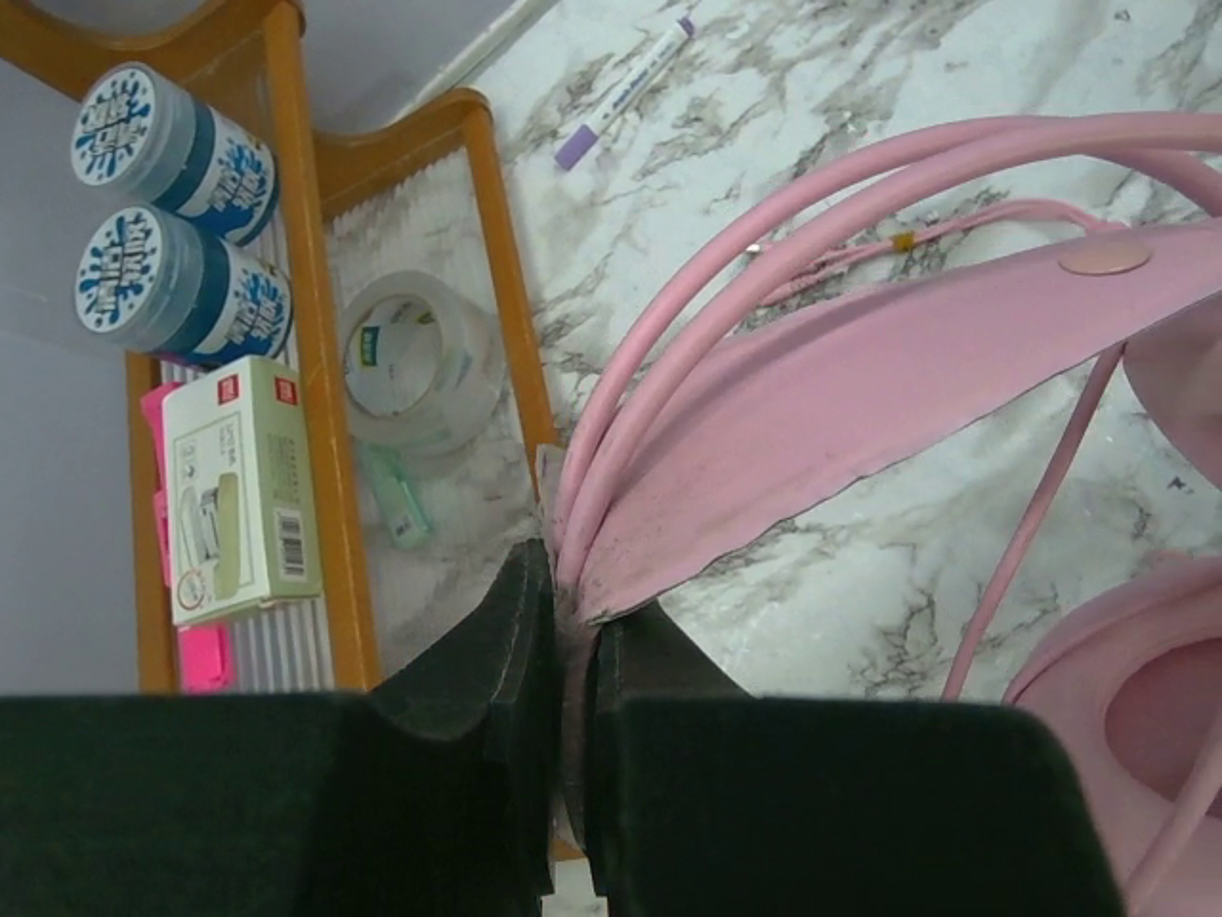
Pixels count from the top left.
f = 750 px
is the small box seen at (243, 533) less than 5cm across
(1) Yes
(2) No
2
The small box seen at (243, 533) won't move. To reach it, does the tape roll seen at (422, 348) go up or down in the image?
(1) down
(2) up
1
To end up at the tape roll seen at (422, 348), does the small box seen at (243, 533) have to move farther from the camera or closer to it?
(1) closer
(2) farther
2
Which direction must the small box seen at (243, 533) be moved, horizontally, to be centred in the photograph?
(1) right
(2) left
1
